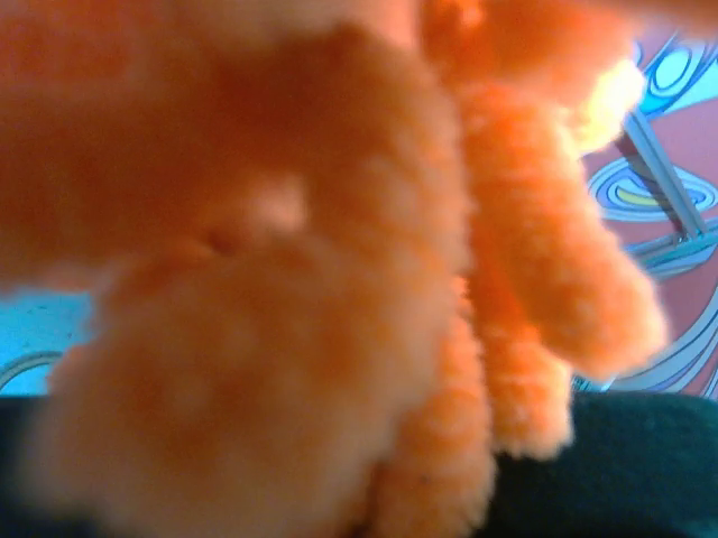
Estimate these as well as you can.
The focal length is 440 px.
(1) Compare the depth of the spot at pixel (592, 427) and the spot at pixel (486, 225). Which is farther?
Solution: spot at pixel (486, 225)
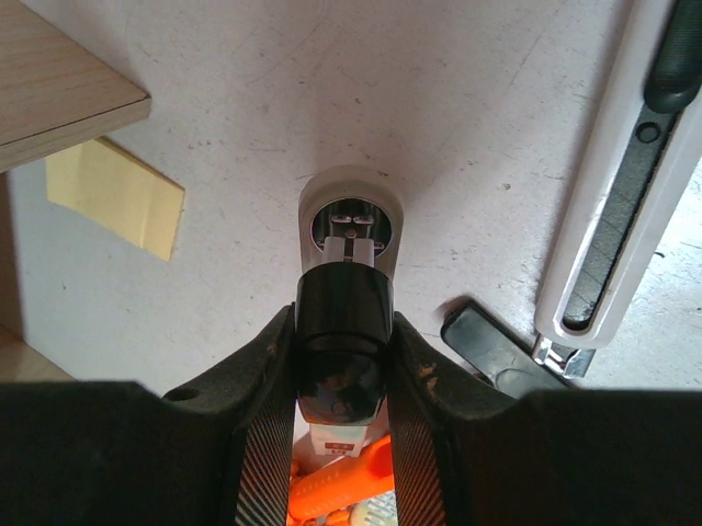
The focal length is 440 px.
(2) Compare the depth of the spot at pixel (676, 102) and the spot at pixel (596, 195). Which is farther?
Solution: spot at pixel (596, 195)
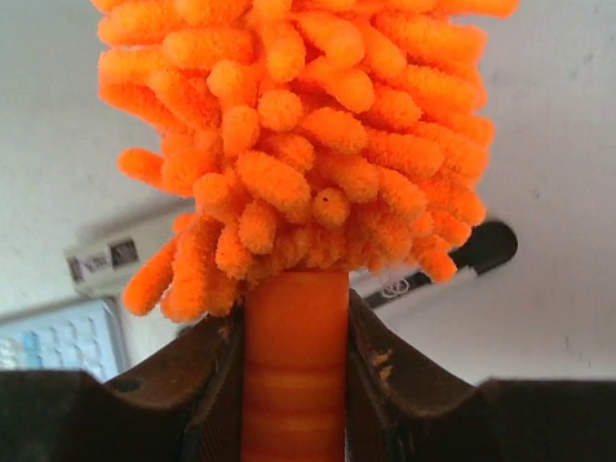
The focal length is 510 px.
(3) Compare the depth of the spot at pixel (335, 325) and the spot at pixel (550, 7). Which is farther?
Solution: spot at pixel (550, 7)
